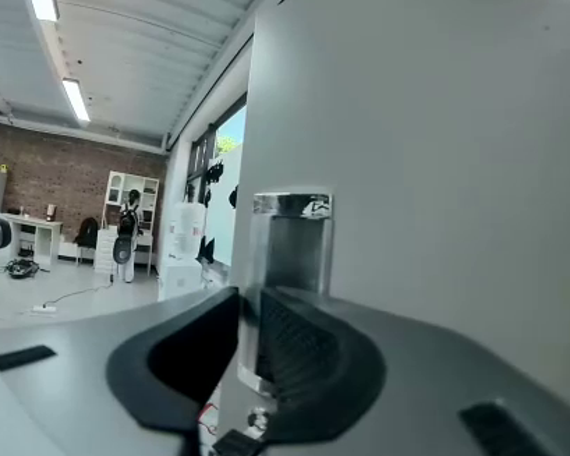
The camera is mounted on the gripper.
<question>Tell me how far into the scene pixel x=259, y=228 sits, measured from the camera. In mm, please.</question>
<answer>Close to 110 mm.</answer>
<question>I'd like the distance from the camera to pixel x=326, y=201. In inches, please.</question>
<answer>Close to 4 in.</answer>
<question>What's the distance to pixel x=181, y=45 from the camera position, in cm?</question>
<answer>That's 141 cm.</answer>
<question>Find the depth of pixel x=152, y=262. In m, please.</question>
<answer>3.81 m, roughly.</answer>
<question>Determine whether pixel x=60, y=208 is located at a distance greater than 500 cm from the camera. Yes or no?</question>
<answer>No</answer>
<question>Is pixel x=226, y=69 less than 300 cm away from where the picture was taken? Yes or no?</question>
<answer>Yes</answer>
